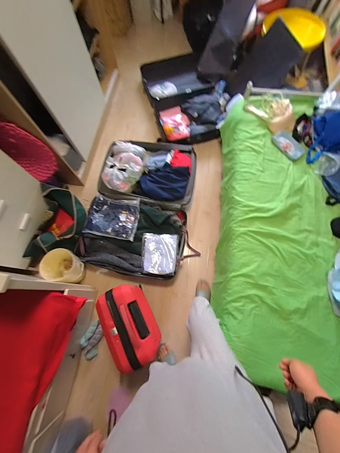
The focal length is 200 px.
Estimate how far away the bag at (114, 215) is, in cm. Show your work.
Endpoints: (88, 211), (138, 220)
Actual size ~ 39.8 cm
Size in the image = sqrt((138 - 88)**2 + (220 - 211)**2) = 51 px
Distance = focal length * actual size / size in the image = 200 * 39.8 / 51 = 156.1 cm
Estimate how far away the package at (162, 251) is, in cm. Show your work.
Endpoints: (160, 234), (160, 275)
Actual size ~ 29.8 cm
Size in the image = 275 - 234 = 41 px
Distance = focal length * actual size / size in the image = 200 * 29.8 / 41 = 145.4 cm
